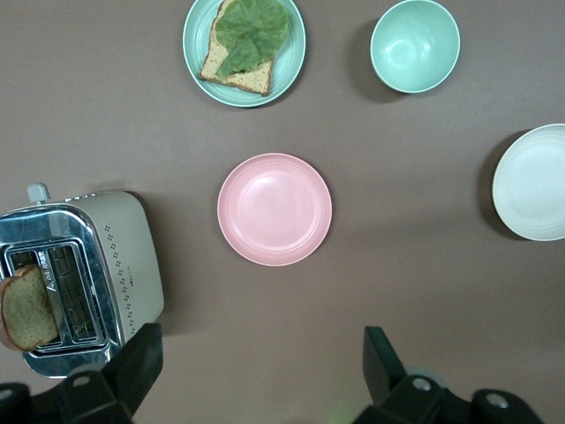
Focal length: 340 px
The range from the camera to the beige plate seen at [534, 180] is 57.8 centimetres.
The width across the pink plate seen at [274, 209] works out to 20.1 centimetres.
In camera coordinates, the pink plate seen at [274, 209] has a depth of 61.4 centimetres.
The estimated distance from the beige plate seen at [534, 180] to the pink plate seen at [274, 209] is 44.9 centimetres.
